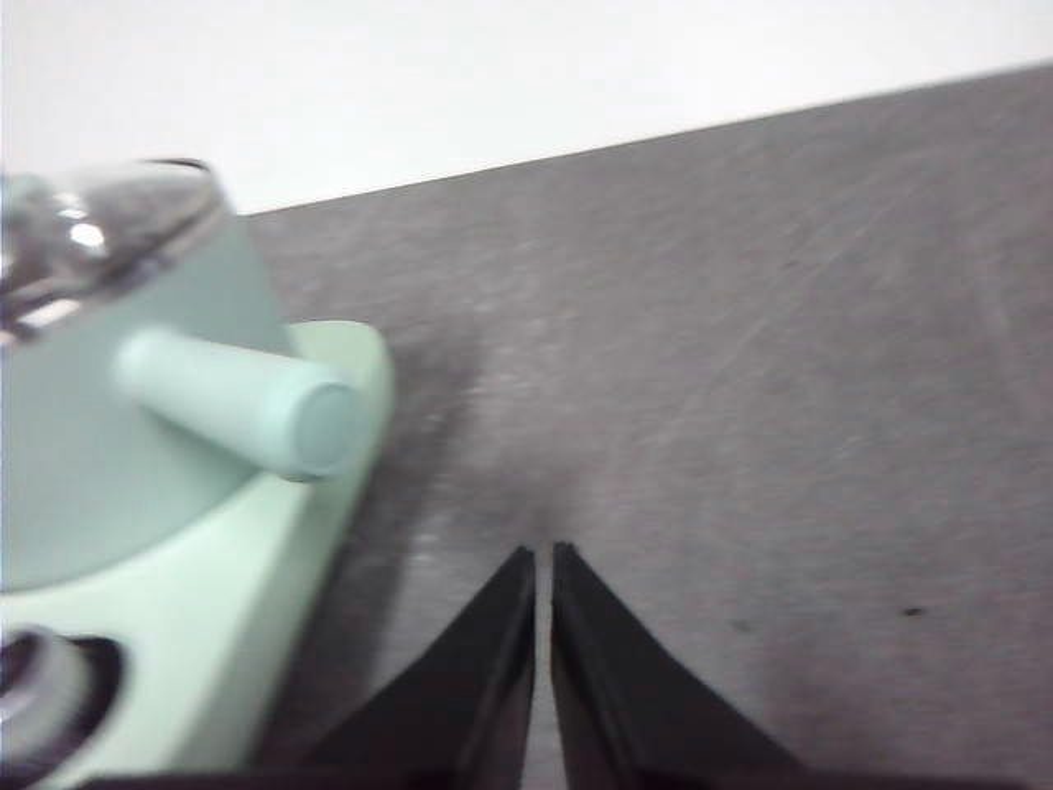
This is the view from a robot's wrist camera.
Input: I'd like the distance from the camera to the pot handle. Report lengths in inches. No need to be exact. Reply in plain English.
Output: I'd say 7 inches.
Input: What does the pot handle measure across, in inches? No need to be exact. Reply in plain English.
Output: Roughly 1 inch.
